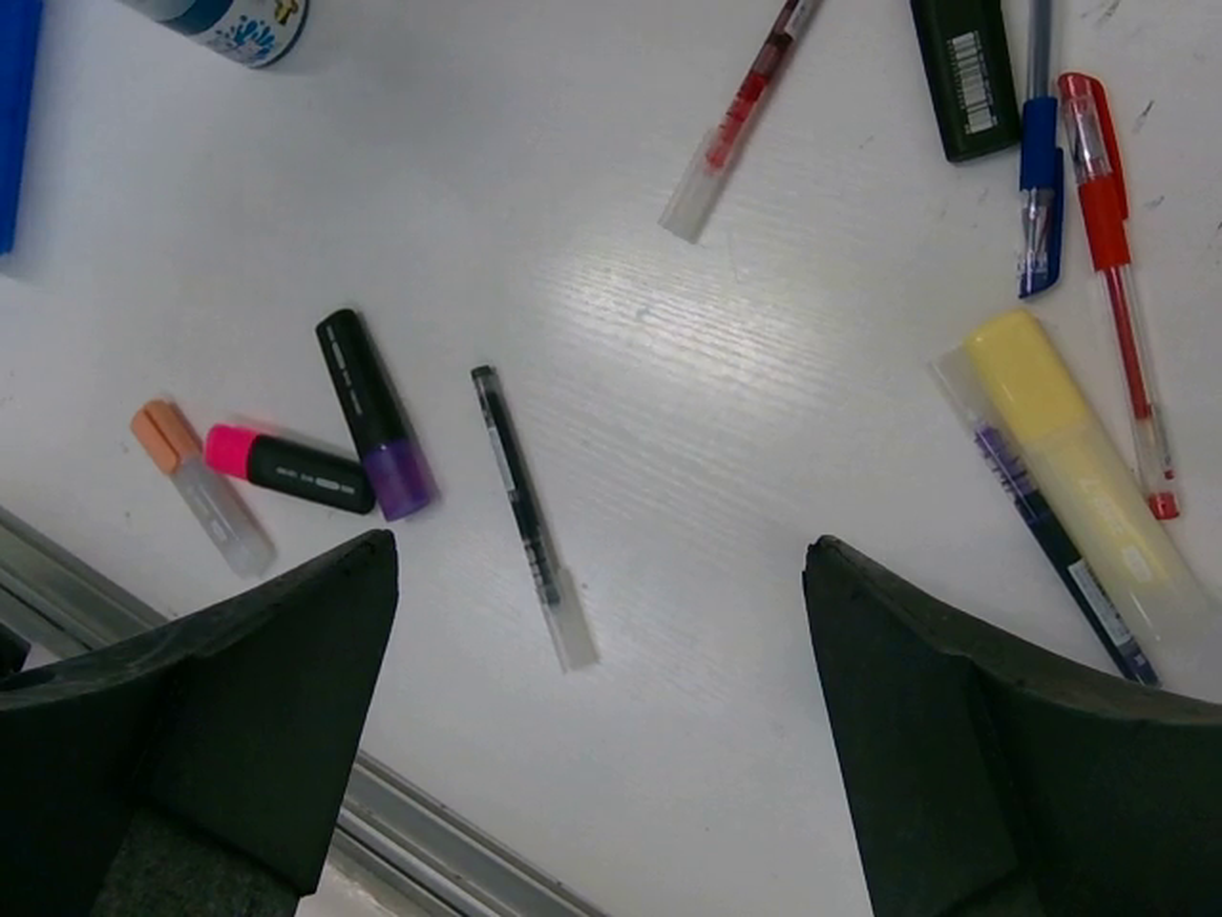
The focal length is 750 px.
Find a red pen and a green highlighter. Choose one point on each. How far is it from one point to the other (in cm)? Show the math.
Red pen: at (1083, 100), depth ≈ 24.2 cm
Green highlighter: at (961, 33), depth ≈ 24.9 cm
Offset in the image plane ≈ 4.5 cm
Depth offset = 24.9 − 24.2 = 0.7 cm
Straight-line distance = √(offset in the image plane² + depth offset²) = √(4.5² + 0.7²) = 4.6 cm
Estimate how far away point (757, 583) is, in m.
0.30
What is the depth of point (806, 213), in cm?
28.4
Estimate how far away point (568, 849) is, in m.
0.34
